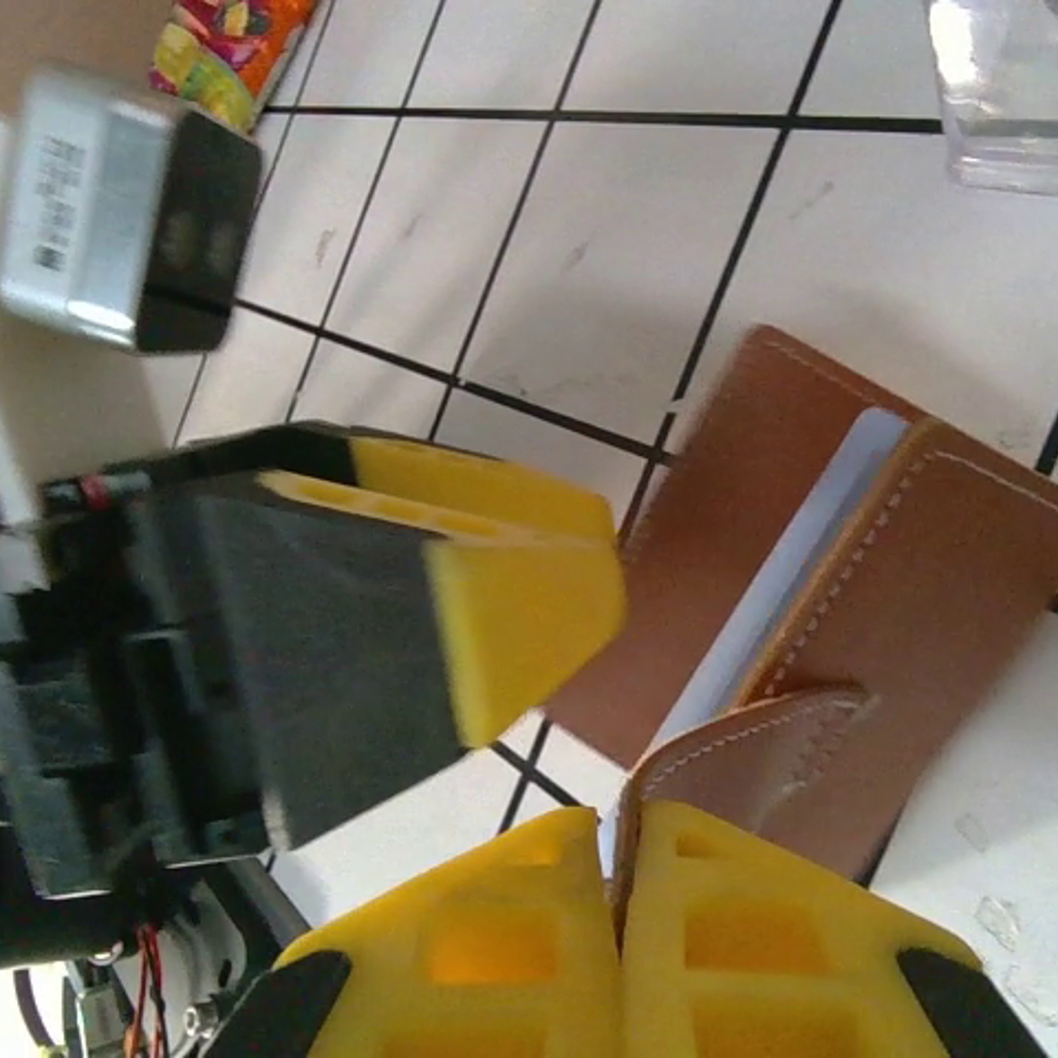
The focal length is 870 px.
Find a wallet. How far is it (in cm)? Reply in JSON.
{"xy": [821, 706], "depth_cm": 13.8}
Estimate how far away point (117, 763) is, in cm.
14.0
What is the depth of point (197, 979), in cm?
33.1
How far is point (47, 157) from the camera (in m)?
0.140
